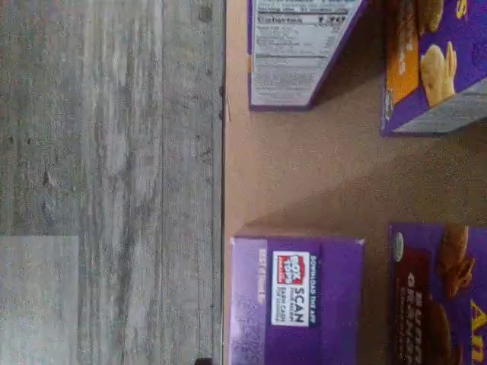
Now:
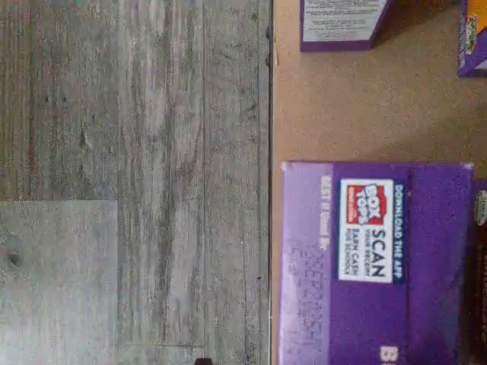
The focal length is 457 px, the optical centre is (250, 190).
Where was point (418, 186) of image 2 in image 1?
[327, 256]
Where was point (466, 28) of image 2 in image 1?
[385, 98]
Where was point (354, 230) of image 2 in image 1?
[283, 288]
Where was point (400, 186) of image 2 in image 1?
[314, 257]
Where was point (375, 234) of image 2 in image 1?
[297, 291]
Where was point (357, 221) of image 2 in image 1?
[284, 282]
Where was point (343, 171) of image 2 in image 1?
[275, 245]
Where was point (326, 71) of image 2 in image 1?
[271, 127]
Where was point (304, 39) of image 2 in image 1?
[252, 103]
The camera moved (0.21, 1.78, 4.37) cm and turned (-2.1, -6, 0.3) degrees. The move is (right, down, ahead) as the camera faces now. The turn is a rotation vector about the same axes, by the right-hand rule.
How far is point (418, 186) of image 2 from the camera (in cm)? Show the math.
Same point in image 1: (327, 256)
Lens distortion: small
With the camera's turn undone = (327, 256) rotated by (2.1, 6, -0.3) degrees = (377, 240)
Disparity in y = 240 − 186 = 54 px
Pixels from centre = 240 − 190 = 50 px
Depth = (focal length × move down − pixels from centre × move ahead) ÷ disparity = (457 × 1.78 − 50 × 4.37) ÷ 54 = (813.46 − 218.5) ÷ 54 = 594.96 ÷ 54 = 11.0 cm
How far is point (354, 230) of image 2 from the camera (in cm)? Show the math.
Same point in image 1: (283, 288)
Lens distortion: small
With the camera's turn undone = (283, 288) rotated by (2.1, 6, -0.3) degrees = (332, 271)
Disparity in y = 271 − 230 = 41 px
Pixels from centre = 271 − 190 = 81 px
Depth = (focal length × move down − pixels from centre × move ahead) ÷ disparity = (457 × 1.78 − 81 × 4.37) ÷ 41 = (813.46 − 353.97) ÷ 41 = 459.49 ÷ 41 = 11.2 cm
